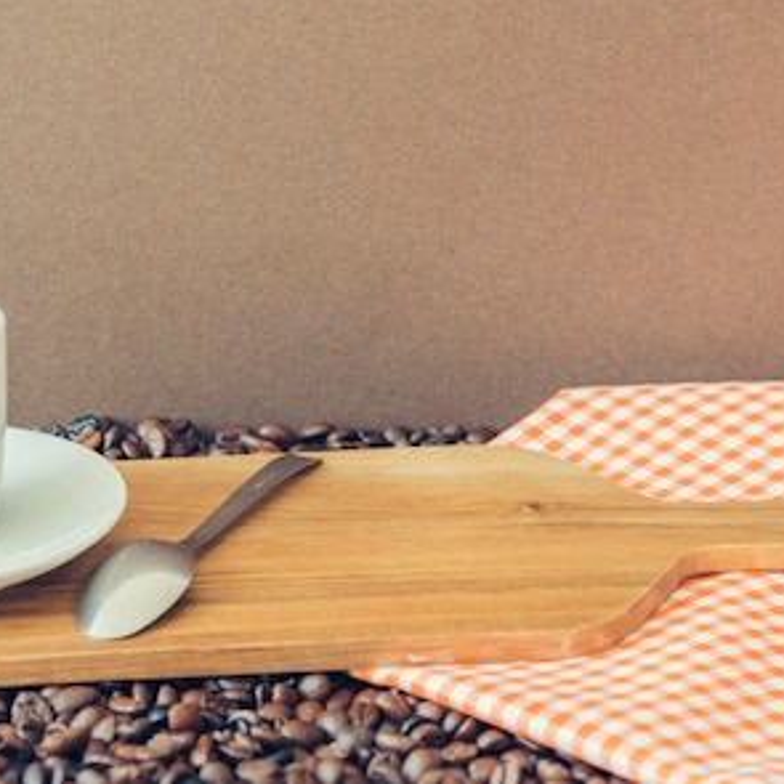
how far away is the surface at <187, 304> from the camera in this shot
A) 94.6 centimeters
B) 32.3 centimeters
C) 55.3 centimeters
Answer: A) 94.6 centimeters
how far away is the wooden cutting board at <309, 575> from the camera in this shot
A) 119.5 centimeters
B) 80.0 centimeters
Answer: B) 80.0 centimeters
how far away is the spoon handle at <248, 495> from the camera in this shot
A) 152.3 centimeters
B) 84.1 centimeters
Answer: B) 84.1 centimeters
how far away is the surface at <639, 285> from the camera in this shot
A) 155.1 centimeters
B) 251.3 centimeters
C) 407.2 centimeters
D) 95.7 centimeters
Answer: D) 95.7 centimeters
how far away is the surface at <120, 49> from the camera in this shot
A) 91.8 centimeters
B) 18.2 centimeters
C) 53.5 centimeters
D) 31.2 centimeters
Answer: A) 91.8 centimeters
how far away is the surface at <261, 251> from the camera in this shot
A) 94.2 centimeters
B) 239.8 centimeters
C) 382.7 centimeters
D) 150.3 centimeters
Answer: A) 94.2 centimeters
